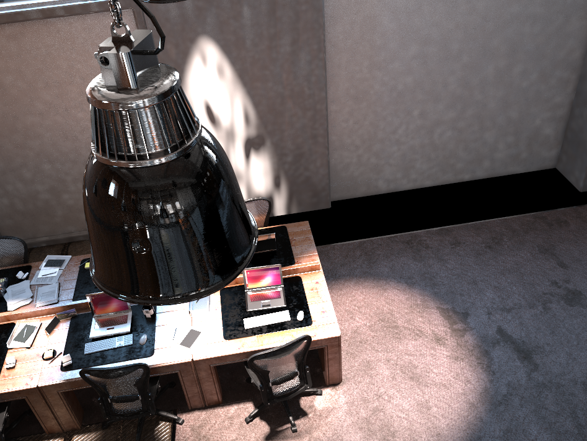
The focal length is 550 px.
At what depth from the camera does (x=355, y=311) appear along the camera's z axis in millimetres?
6253

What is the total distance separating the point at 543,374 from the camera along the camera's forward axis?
5.44 meters

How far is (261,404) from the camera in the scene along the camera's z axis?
208 inches

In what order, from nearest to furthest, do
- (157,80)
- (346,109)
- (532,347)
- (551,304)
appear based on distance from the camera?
(157,80)
(532,347)
(551,304)
(346,109)

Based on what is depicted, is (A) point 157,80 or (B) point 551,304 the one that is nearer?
(A) point 157,80

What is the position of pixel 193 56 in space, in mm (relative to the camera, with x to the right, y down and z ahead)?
(-1106, -1803, 6022)

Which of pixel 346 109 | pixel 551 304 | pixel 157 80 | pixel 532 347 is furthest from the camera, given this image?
pixel 346 109

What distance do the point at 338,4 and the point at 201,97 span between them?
189 cm

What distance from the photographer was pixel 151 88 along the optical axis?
3.71 feet

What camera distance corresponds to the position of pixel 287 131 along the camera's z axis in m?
6.77

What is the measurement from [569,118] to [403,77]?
2601mm

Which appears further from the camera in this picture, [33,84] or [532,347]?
[33,84]

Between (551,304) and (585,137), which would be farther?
(585,137)

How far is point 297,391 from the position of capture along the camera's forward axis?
4991mm

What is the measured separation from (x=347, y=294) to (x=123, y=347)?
261 cm

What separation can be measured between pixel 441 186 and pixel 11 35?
230 inches

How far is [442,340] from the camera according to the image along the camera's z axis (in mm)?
5850

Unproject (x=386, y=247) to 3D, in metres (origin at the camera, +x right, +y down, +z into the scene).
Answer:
(1.19, 0.34, 7.07)

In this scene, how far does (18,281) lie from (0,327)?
0.66 meters

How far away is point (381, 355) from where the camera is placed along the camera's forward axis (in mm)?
5748

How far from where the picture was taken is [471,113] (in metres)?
7.41

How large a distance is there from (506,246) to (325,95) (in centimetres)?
294

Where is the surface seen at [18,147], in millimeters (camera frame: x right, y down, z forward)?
(-3366, -897, 6699)
